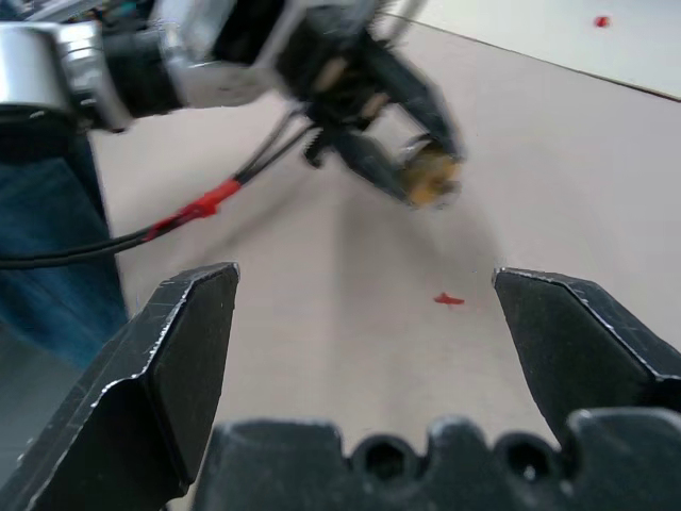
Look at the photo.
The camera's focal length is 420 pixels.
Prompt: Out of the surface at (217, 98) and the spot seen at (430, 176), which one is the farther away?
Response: surface at (217, 98)

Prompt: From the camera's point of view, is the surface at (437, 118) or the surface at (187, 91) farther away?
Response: surface at (187, 91)

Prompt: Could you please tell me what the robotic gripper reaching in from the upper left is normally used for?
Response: It is normally used for grasping and moving objects.

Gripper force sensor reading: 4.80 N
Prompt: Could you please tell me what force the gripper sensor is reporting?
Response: The gripper force sensor is reporting 4.80 N.

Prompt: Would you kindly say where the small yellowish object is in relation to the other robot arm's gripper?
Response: The small yellowish object is held between the fingers of that gripper.

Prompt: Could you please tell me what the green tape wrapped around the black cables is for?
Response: The tape is red, not green.

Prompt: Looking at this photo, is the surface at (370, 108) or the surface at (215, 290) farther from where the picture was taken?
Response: surface at (370, 108)

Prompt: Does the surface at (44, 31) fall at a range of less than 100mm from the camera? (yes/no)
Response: no

